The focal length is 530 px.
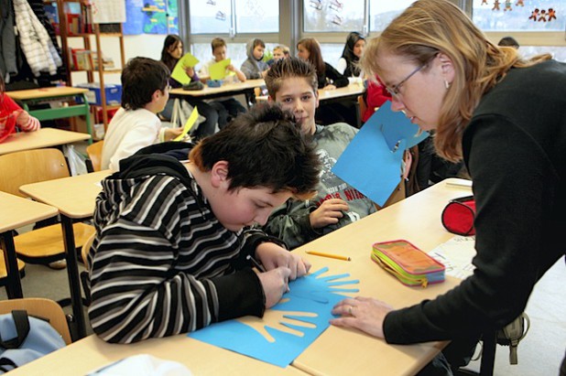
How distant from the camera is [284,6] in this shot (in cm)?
763

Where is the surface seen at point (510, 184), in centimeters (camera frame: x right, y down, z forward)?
(33, -1, 77)

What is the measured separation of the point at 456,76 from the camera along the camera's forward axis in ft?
3.08

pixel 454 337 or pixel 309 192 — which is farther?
pixel 309 192

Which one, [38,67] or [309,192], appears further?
[38,67]

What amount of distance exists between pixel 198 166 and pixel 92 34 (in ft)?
20.6

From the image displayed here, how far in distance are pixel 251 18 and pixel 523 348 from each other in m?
6.98

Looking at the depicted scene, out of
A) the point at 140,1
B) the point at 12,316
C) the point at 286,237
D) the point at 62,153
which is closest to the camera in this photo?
the point at 12,316

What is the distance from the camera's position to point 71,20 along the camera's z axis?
676 centimetres

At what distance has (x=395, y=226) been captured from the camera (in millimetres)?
1677

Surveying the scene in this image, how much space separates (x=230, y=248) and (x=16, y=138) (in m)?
2.52

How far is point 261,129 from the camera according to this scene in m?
1.14

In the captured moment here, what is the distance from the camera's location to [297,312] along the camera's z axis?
113cm

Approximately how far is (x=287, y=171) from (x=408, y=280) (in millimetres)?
414

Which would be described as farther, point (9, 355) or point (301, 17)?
point (301, 17)

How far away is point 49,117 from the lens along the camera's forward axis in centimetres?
505

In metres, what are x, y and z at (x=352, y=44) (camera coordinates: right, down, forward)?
(0.84, -1.74, 6.39)

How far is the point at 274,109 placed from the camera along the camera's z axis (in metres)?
1.19

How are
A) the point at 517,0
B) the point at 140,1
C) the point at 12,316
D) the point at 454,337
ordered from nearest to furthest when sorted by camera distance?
the point at 454,337 → the point at 12,316 → the point at 517,0 → the point at 140,1

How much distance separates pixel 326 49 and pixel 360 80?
5.08 ft

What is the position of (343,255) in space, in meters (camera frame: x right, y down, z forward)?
(0.17, 0.18, 1.44)

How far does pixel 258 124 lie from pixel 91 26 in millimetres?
6429

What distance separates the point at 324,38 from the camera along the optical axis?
746cm
